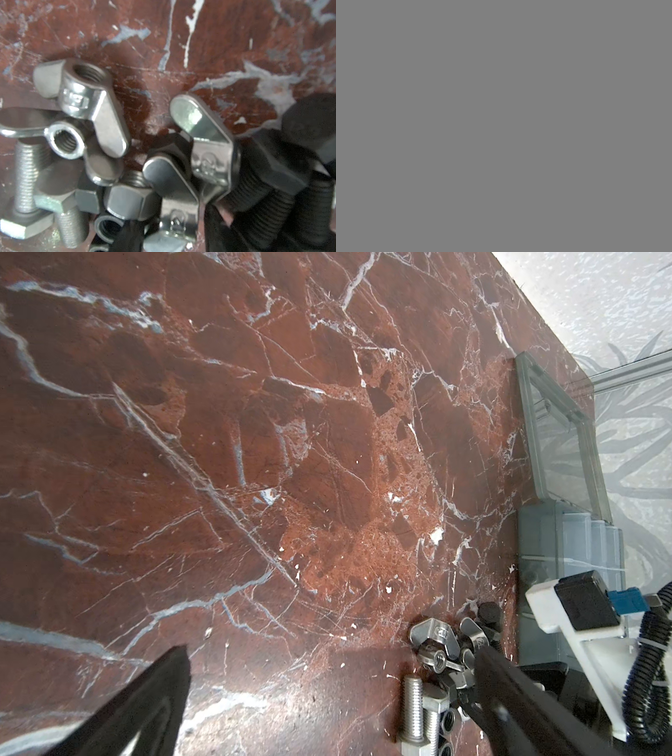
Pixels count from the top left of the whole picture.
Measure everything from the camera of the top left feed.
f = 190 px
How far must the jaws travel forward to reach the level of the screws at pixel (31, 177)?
6 millimeters.
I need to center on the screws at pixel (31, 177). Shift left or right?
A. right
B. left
B
